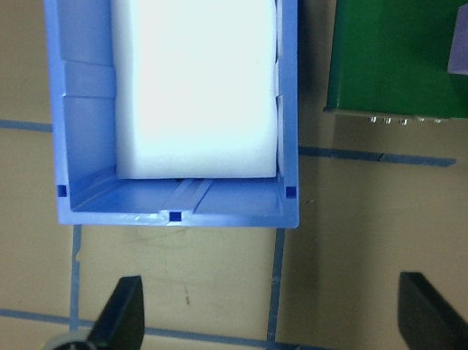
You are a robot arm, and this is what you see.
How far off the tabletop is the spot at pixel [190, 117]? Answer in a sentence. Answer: Measured up from the tabletop, the spot at pixel [190, 117] is at 35 mm.
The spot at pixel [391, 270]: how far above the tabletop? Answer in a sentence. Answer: Measured up from the tabletop, the spot at pixel [391, 270] is at 0 mm.
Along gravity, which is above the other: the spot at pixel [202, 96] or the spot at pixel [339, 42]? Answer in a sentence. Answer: The one that's higher is the spot at pixel [339, 42].
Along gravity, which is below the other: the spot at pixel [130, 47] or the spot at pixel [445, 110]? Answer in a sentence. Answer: The one that's lower is the spot at pixel [130, 47].
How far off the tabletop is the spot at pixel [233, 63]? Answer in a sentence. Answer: Relative to the tabletop, the height of the spot at pixel [233, 63] is 33 mm.
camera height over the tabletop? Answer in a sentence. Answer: The lens's height over the tabletop is 469 mm.
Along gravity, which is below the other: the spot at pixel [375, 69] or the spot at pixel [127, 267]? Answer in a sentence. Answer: The one that's lower is the spot at pixel [127, 267].
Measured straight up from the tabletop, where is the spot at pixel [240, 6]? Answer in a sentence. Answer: The spot at pixel [240, 6] is 33 mm above the tabletop.
